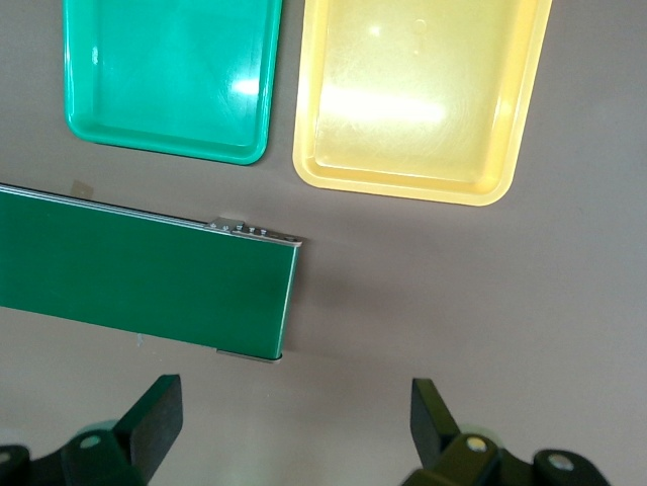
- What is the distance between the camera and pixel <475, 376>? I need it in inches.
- Pixel <475, 376> has a depth from the camera of 22.0 in.
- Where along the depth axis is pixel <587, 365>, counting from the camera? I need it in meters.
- The distance from the camera to pixel <587, 365> is 0.546 m.
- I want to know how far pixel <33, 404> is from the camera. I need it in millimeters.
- Pixel <33, 404> has a depth from the camera of 614 mm.
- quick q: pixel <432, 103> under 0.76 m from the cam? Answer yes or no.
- yes
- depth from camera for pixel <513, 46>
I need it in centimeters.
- From where the picture was taken, pixel <513, 46> is about 45.0 cm away.
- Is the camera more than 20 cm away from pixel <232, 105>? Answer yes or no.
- yes
